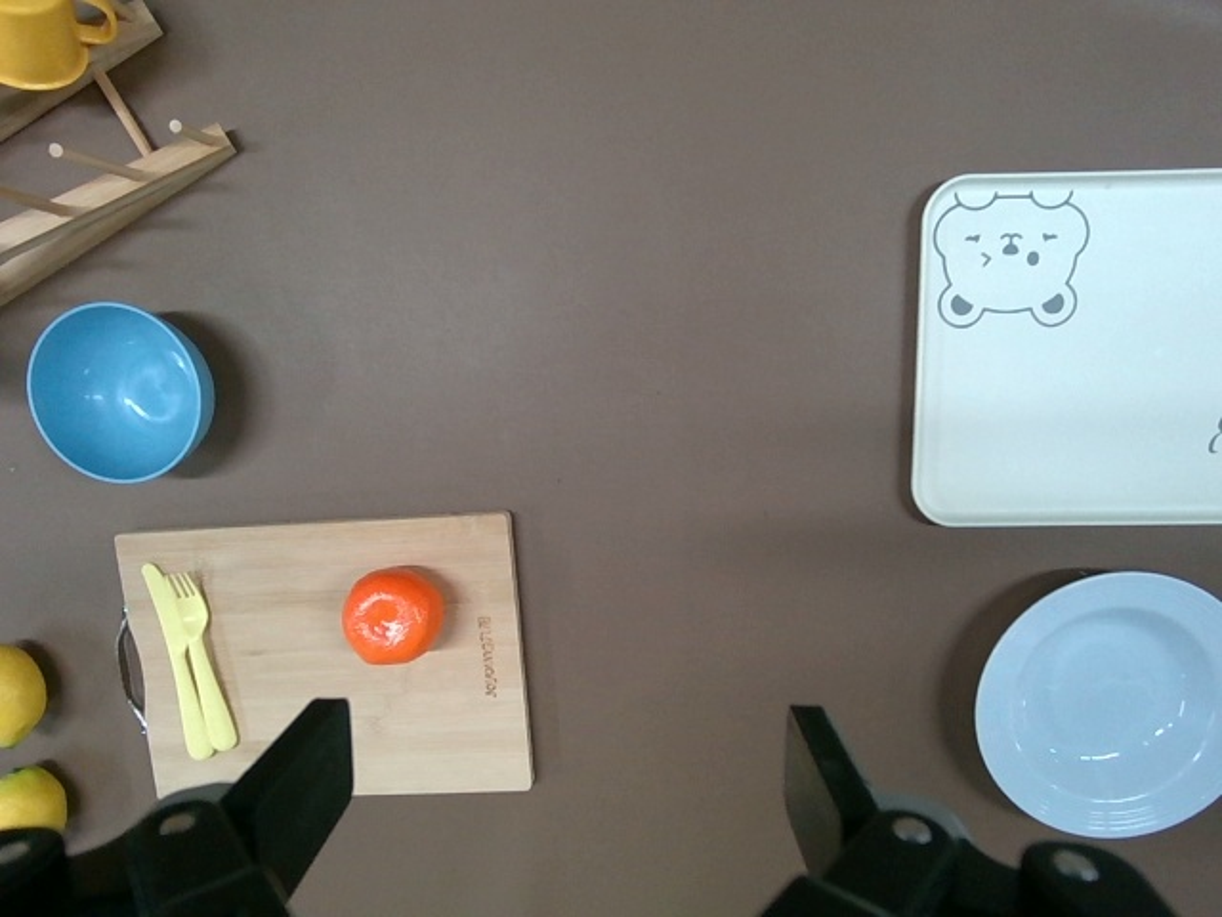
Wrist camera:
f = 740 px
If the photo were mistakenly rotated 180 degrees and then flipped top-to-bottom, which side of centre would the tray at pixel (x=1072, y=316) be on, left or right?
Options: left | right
left
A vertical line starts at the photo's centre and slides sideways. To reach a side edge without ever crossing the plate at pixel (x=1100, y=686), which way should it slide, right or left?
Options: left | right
left
